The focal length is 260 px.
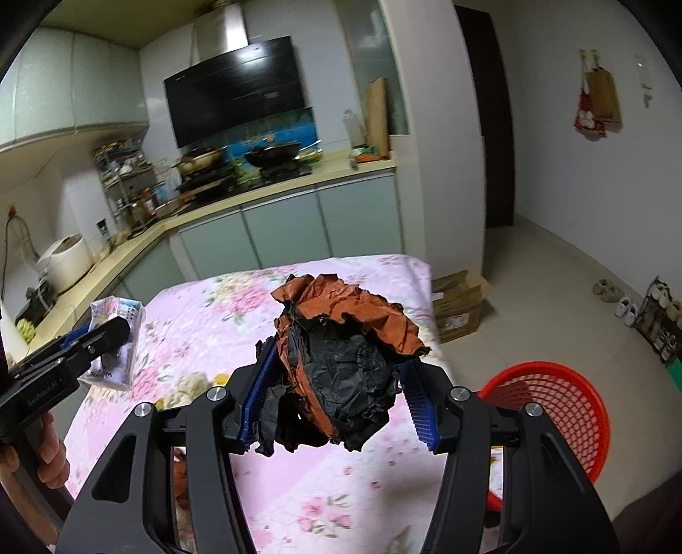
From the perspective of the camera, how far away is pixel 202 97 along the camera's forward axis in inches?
44.50

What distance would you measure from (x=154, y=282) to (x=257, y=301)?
0.818 meters

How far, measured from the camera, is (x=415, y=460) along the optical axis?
0.197 m

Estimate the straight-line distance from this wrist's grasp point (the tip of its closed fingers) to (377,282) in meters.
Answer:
0.349

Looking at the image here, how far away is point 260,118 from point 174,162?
2.198 ft

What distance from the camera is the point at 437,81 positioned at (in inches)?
28.15

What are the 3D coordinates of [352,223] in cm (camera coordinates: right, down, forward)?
(6.5, -27.1, 125.5)

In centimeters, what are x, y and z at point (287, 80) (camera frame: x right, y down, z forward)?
(-29.9, -116.4, 118.4)

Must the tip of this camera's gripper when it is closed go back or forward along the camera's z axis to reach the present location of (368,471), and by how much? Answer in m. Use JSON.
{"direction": "forward", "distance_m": 0.070}

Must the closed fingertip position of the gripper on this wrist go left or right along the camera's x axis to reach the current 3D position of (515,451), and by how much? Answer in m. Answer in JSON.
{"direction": "right", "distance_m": 0.052}

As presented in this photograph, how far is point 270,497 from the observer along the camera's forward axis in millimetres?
186

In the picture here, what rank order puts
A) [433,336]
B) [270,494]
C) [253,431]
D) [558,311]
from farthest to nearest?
[558,311] → [433,336] → [270,494] → [253,431]

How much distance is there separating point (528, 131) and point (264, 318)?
2.313m

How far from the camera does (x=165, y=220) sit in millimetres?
1164

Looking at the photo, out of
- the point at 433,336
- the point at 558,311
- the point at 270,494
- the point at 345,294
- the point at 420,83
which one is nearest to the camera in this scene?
the point at 345,294

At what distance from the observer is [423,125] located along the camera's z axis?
31.77 inches

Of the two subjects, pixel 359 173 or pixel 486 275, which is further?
pixel 486 275

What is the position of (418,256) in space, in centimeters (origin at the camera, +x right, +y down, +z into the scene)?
(37.1, -10.9, 117.9)

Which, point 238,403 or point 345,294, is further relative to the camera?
point 345,294

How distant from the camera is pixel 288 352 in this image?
3.80 inches

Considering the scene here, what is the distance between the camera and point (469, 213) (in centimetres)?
100.9

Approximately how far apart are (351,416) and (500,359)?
3.918 ft

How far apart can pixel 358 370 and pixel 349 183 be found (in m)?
1.167

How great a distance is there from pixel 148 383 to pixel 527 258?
211.9 cm

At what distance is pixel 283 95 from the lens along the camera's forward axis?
48.59 inches

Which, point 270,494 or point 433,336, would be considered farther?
point 433,336

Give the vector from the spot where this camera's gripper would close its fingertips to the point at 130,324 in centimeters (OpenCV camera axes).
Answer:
(-15.7, -0.3, 1.9)
